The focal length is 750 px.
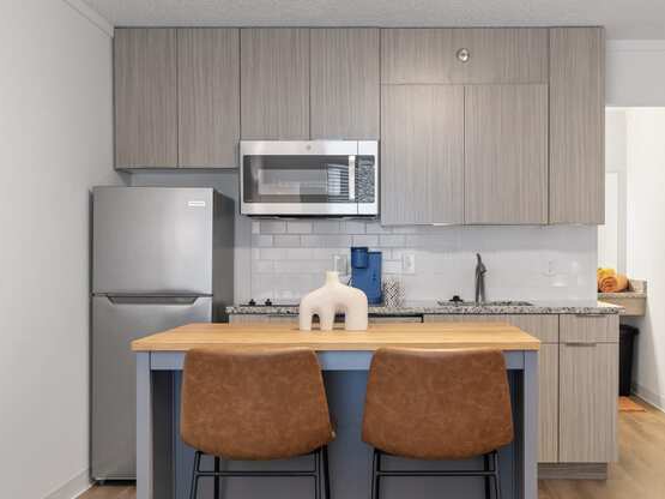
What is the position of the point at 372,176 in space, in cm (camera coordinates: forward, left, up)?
(427, -23, 41)

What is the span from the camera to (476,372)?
2312mm

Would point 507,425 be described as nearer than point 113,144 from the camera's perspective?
Yes

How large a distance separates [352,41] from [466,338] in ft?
7.79

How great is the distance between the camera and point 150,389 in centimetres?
256

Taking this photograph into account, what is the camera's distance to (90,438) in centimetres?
399

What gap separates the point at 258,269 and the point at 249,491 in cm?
202

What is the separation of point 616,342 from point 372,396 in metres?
2.13

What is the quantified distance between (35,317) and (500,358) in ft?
7.05

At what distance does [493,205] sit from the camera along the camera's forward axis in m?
4.29

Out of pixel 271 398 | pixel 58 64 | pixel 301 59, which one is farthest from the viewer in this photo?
pixel 301 59

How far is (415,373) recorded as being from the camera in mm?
2320

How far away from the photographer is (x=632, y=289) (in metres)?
6.06

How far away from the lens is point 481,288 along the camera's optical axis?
450 centimetres

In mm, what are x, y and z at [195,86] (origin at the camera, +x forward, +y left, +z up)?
(4346, 787, 937)

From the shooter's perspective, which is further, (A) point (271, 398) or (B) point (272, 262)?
(B) point (272, 262)

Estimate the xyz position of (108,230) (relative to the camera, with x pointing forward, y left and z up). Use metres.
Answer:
(3.97, 1.18, 0.10)

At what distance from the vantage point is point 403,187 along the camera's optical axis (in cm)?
433

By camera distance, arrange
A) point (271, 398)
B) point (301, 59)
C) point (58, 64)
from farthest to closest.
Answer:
1. point (301, 59)
2. point (58, 64)
3. point (271, 398)

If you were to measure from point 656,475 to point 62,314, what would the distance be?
3.21 m

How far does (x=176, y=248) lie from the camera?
13.1 ft

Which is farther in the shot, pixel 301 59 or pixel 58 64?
pixel 301 59

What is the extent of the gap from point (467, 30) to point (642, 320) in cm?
298
